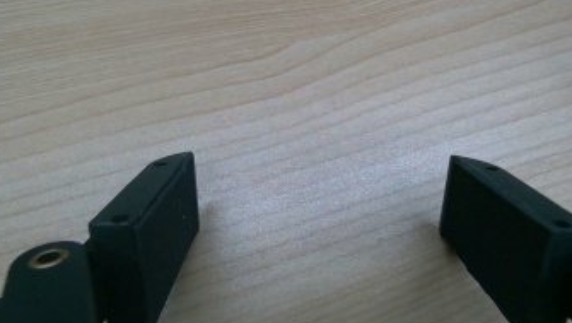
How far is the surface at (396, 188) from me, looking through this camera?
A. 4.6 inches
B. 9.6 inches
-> A
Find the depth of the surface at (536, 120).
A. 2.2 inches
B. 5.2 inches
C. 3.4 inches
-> B
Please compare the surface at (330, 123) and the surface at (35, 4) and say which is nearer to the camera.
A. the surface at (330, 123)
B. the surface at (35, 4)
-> A
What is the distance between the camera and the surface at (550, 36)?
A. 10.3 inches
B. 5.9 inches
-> B
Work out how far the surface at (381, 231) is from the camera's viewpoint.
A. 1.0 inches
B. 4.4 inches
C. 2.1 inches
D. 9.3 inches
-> B
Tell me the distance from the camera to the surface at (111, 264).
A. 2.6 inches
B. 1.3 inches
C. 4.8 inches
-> A
